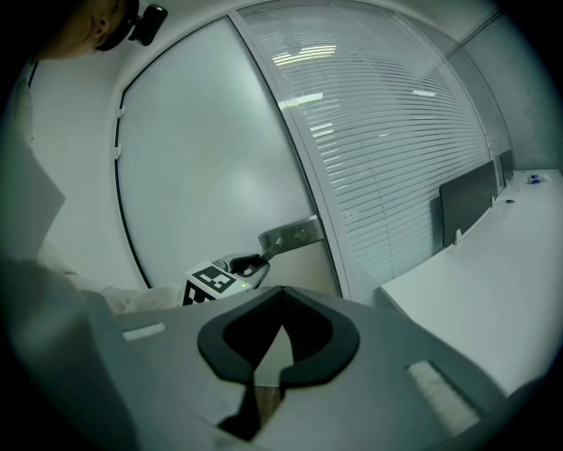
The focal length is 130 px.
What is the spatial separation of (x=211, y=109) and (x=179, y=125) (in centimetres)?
14.3

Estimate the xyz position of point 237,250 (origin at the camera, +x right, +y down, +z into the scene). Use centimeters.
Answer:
(-14.2, 8.9, 40.0)

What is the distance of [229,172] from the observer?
368 millimetres

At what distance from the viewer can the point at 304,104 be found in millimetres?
309

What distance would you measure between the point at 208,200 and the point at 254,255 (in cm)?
23.7

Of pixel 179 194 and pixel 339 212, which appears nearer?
pixel 339 212

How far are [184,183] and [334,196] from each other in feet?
1.572

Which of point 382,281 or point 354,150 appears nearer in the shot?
point 354,150

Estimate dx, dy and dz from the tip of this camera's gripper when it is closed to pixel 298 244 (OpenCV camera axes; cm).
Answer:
(4.9, 0.8, 25.3)

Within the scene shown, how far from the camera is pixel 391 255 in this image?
1.166ft

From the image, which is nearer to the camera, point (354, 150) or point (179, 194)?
point (354, 150)

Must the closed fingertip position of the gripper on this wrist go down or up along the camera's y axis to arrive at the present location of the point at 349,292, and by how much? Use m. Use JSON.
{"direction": "down", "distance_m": 0.162}

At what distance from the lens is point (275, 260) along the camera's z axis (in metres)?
0.395

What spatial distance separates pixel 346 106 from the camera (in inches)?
11.95

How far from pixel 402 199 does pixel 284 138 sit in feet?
1.331

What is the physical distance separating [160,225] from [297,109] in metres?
0.631

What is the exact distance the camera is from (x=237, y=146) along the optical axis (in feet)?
1.165

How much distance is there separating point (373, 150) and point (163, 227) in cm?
77.7

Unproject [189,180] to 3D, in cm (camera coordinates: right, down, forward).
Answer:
(-31.3, -14.1, 38.0)

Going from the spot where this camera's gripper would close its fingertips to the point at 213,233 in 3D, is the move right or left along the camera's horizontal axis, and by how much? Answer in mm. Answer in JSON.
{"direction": "left", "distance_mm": 219}

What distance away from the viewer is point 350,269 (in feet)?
1.146

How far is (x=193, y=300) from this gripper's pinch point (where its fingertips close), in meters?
0.136

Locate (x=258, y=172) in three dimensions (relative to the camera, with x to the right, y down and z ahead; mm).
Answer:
(-71, -143, 363)

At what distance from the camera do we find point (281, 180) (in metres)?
0.361

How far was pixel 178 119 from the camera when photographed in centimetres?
35.0
